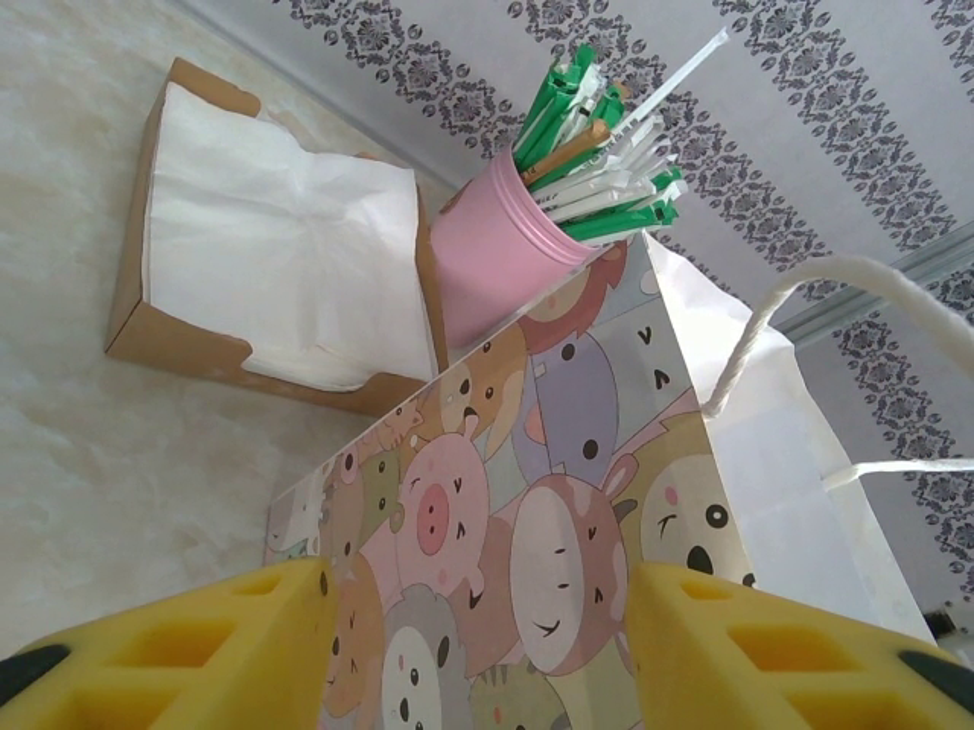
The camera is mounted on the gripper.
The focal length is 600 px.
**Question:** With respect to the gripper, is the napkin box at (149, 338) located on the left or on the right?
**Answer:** left

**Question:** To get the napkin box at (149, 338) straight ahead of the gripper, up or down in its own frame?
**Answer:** down

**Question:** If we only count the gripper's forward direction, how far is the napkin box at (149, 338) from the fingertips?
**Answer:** approximately 0.222 m

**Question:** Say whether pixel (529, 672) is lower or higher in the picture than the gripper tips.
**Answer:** lower

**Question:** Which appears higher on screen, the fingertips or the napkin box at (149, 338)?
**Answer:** the napkin box at (149, 338)

